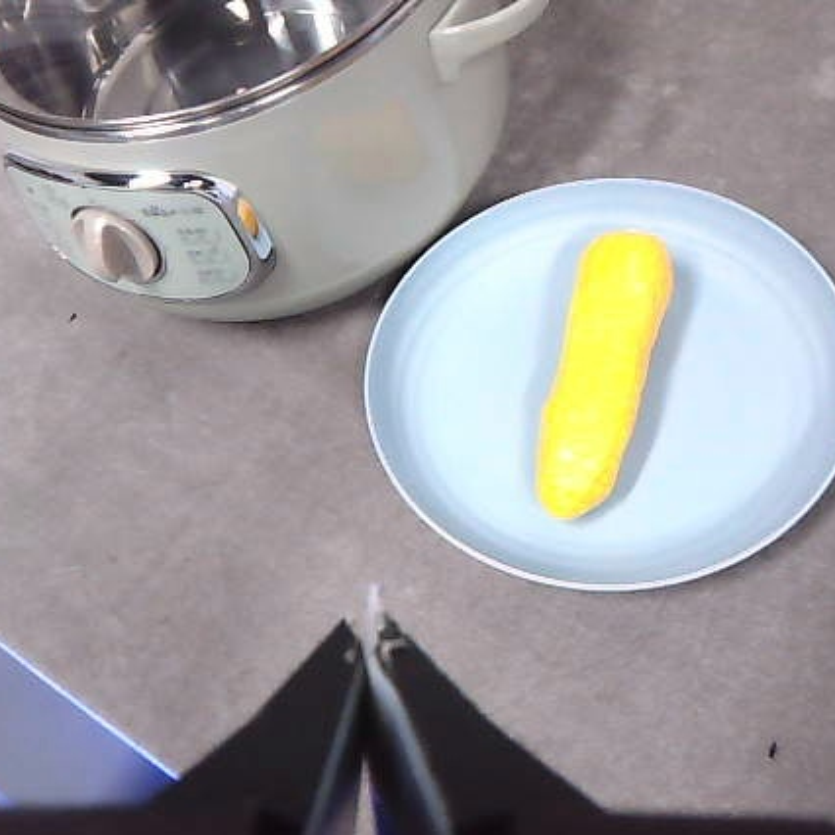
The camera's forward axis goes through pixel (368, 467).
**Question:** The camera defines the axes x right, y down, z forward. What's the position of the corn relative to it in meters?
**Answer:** [0.104, -0.070, 0.364]

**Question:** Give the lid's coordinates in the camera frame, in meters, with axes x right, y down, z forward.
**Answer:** [-0.142, -0.194, 0.429]

